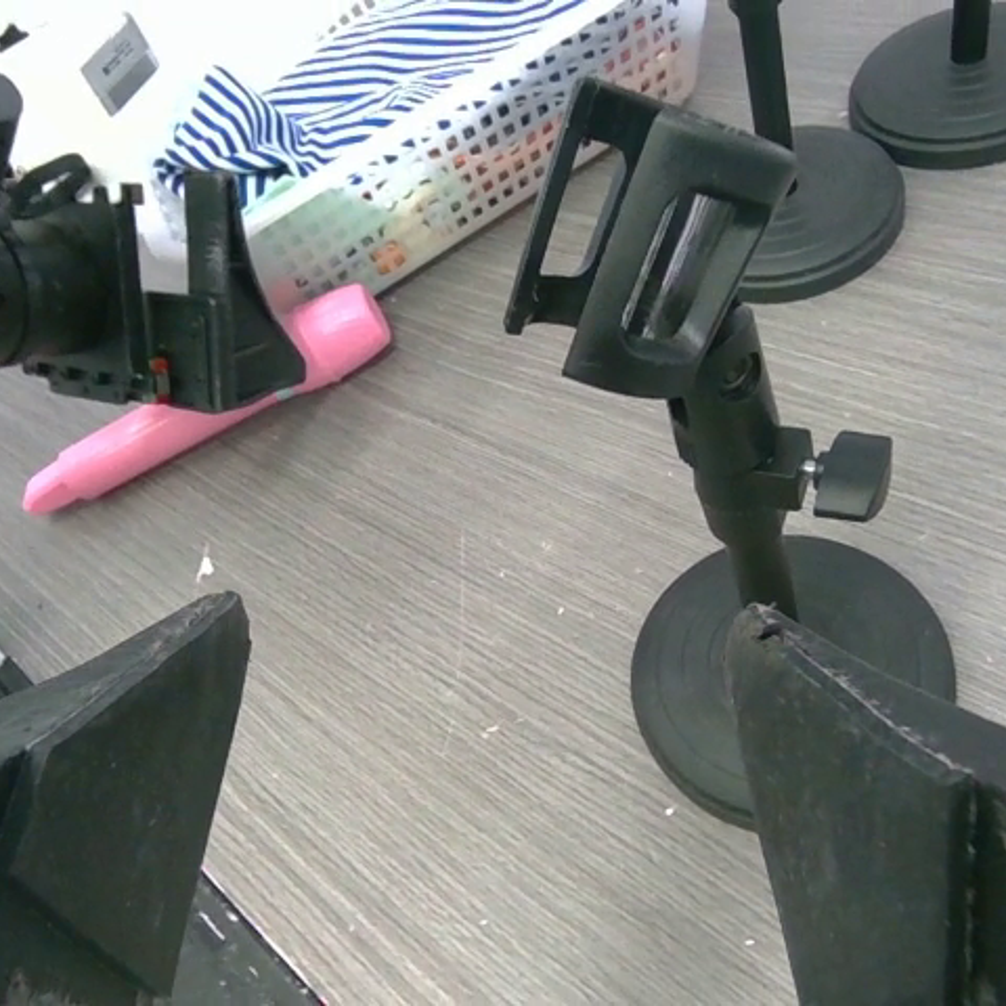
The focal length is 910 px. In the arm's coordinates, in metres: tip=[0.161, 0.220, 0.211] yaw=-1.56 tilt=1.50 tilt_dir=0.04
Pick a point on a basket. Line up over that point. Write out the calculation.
Basket: pixel (365, 219)
Where the gripper would land: (698, 896)
Offset right in the picture ≈ -0.117 m
Offset up in the picture ≈ 0.324 m
Picture right, in the arm's axes = (cos(yaw), sin(yaw)) = (cos(-1.56), sin(-1.56)) = (0.011, -1.000)
Picture up, in the arm's axes = (-sin(yaw), cos(yaw)) = (1.000, 0.011)
Move = offset right · picture right + offset up · picture up = -0.117 · (0.011, -1.000) + 0.324 · (1.000, 0.011) = (0.323, 0.121) m
Goal = tip + move = (0.161, 0.220) + (0.323, 0.121) = (0.484, 0.341) m
Distance to move = √(0.323² + 0.121²) = 0.345 m
Lined up already (within 0.02 m)? 0.345 ≥ 0.02, so no
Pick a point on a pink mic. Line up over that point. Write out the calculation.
Pink mic: pixel (336, 325)
Where the gripper would land: (698, 896)
Offset right in the picture ≈ -0.145 m
Offset up in the picture ≈ 0.286 m
Picture right, in the arm's axes = (cos(yaw), sin(yaw)) = (cos(-1.56), sin(-1.56)) = (0.011, -1.000)
Picture up, in the arm's axes = (-sin(yaw), cos(yaw)) = (1.000, 0.011)
Move = offset right · picture right + offset up · picture up = -0.145 · (0.011, -1.000) + 0.286 · (1.000, 0.011) = (0.284, 0.148) m
Goal = tip + move = (0.161, 0.220) + (0.284, 0.148) = (0.445, 0.368) m
Distance to move = √(0.284² + 0.148²) = 0.320 m
Lined up already (within 0.02 m)? 0.320 ≥ 0.02, so no
